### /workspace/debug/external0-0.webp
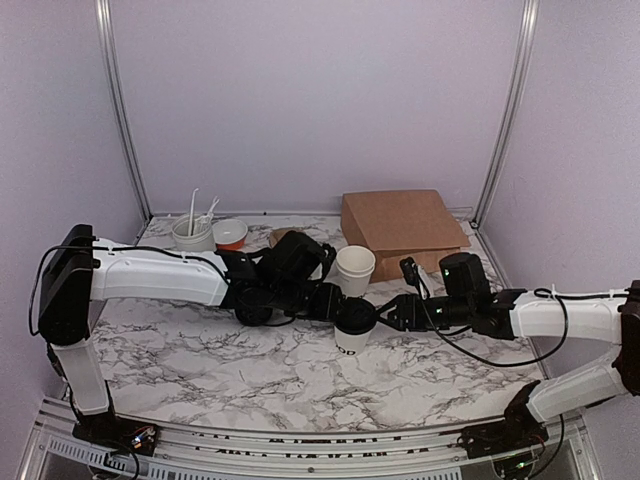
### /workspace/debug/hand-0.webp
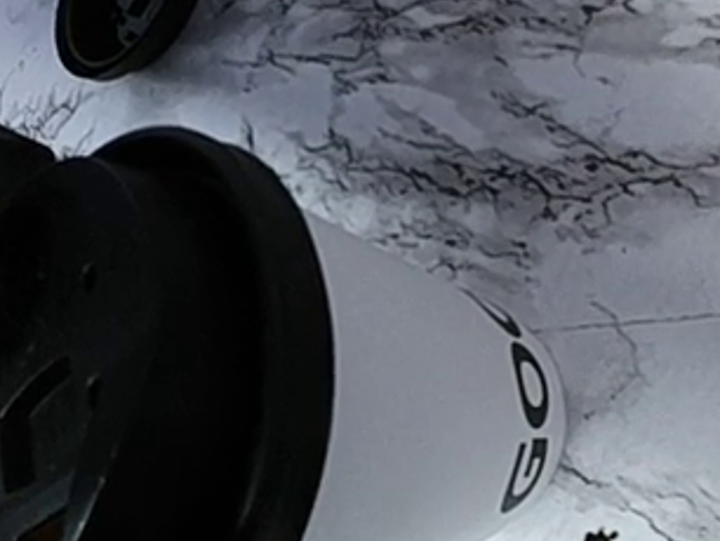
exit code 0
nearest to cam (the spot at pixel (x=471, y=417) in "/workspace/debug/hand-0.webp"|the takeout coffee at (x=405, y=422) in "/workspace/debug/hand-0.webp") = the takeout coffee at (x=405, y=422) in "/workspace/debug/hand-0.webp"
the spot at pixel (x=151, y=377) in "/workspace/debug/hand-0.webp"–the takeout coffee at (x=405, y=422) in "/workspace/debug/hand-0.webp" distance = 44 mm
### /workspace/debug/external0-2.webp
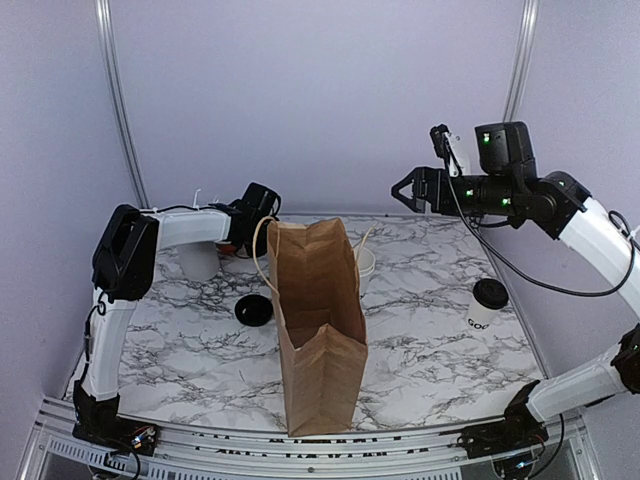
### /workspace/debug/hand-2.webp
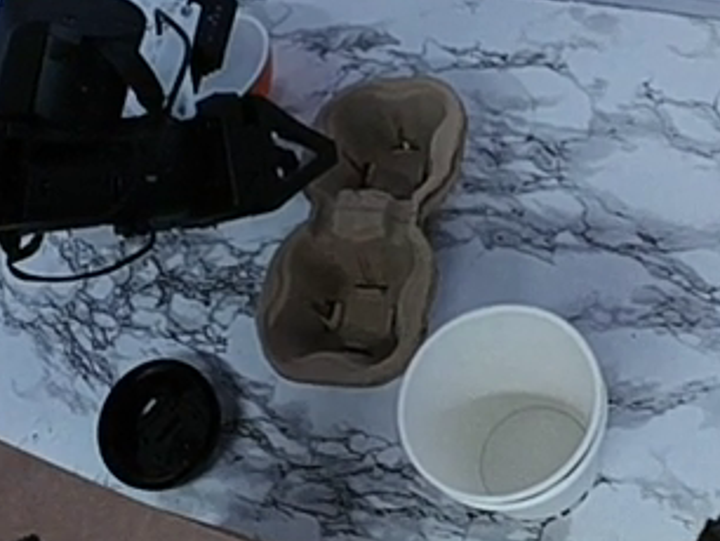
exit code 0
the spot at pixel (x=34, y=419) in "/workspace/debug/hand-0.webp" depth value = 112 mm
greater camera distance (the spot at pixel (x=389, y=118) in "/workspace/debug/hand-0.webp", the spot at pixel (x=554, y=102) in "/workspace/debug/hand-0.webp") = the spot at pixel (x=389, y=118) in "/workspace/debug/hand-0.webp"
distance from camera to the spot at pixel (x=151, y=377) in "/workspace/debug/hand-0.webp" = 95 mm
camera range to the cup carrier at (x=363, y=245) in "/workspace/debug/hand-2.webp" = 498 mm
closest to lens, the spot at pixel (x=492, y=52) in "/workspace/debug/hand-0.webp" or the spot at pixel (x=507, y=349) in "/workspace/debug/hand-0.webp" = the spot at pixel (x=507, y=349) in "/workspace/debug/hand-0.webp"
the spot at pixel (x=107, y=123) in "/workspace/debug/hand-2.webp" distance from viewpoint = 370 mm
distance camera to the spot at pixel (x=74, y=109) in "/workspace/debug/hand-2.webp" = 355 mm
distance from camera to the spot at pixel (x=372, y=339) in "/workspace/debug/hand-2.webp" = 501 mm
